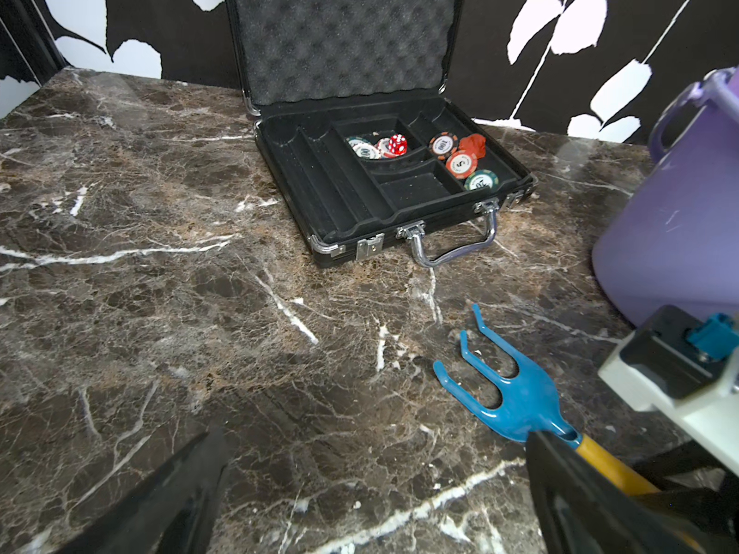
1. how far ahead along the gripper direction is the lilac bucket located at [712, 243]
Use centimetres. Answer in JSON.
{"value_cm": 15.7}
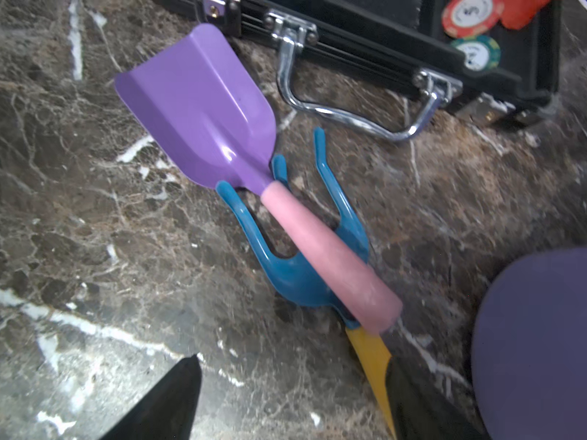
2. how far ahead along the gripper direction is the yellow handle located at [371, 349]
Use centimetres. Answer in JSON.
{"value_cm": 4.0}
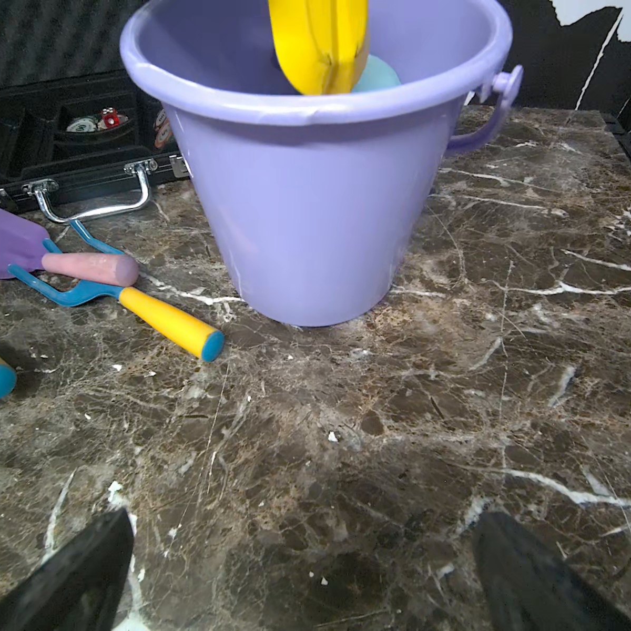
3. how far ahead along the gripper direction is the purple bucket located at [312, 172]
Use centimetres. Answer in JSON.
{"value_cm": 11.8}
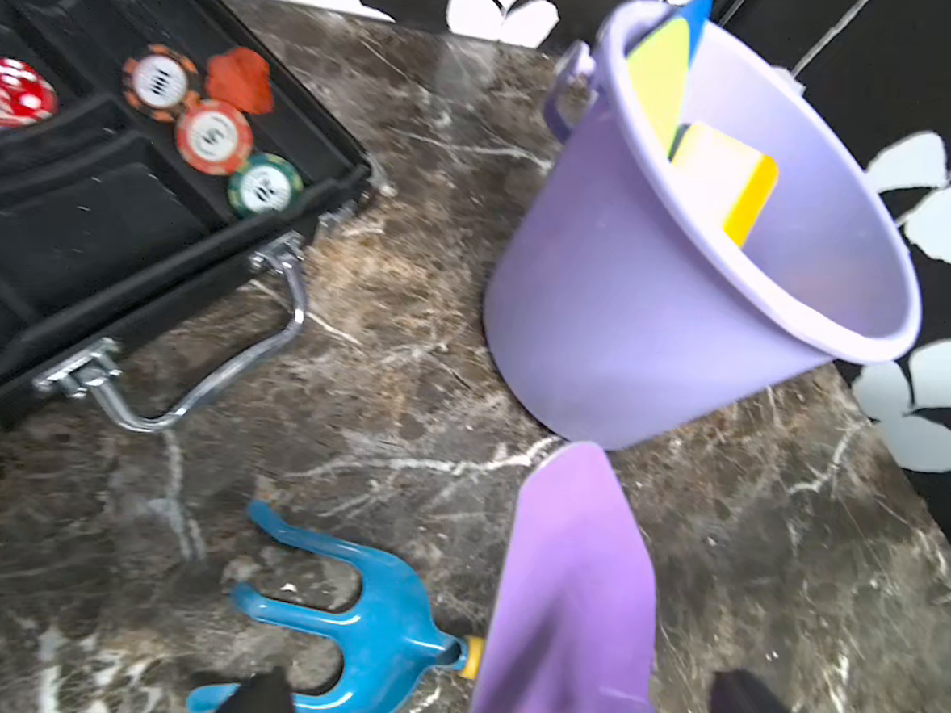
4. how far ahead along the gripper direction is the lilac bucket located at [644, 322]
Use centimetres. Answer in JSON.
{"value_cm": 17.9}
